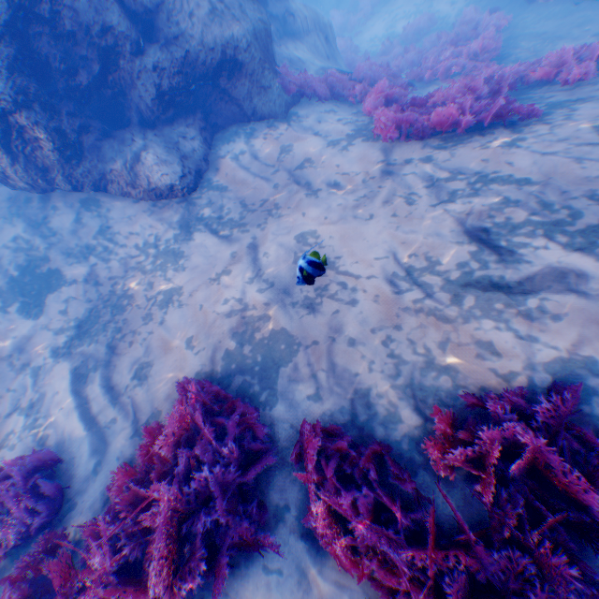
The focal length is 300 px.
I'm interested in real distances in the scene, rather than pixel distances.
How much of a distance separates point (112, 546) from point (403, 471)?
9.27ft

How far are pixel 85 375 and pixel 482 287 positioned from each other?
5.76 m

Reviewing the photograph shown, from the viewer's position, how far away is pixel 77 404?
4.44 metres

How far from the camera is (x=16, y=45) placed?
16.4 ft

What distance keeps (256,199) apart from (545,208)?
457 centimetres

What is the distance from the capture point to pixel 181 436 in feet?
10.5

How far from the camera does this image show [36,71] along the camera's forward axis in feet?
17.5

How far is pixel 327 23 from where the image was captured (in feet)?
34.7

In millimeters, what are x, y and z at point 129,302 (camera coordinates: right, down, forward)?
(-3089, 60, 5445)

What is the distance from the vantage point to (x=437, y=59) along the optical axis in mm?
9148

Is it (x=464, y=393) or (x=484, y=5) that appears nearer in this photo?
(x=464, y=393)

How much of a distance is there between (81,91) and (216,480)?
740 cm

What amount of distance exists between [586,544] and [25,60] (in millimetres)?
9276

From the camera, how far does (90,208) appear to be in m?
6.75

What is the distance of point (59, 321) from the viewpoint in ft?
18.4

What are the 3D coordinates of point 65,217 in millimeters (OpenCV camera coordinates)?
(-5189, -1813, 6629)

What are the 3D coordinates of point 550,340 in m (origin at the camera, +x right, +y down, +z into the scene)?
(2.36, 0.38, 2.81)

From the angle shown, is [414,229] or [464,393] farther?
[414,229]

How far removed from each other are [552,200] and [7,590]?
24.0 ft

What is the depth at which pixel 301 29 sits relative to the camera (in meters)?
9.98

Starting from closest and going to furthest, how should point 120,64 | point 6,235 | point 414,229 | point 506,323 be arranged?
point 506,323 < point 414,229 < point 120,64 < point 6,235

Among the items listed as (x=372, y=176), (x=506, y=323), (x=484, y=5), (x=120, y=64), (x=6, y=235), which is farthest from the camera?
(x=484, y=5)

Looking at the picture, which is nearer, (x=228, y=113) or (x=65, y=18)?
(x=65, y=18)
